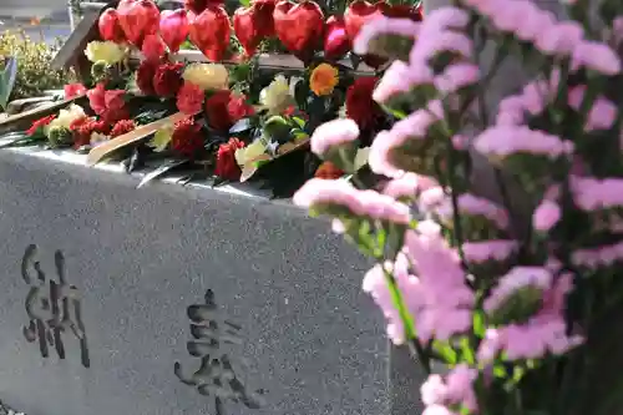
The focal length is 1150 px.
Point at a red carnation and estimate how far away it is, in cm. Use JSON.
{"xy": [363, 102], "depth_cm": 147.4}
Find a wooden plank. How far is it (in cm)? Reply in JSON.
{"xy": [131, 137], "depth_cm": 171.8}
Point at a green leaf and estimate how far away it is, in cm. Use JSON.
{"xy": [162, 171], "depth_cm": 163.4}
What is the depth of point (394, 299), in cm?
107.0
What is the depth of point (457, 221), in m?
1.05
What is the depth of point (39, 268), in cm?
187.6
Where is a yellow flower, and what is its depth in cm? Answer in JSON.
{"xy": [207, 76], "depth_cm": 171.3}
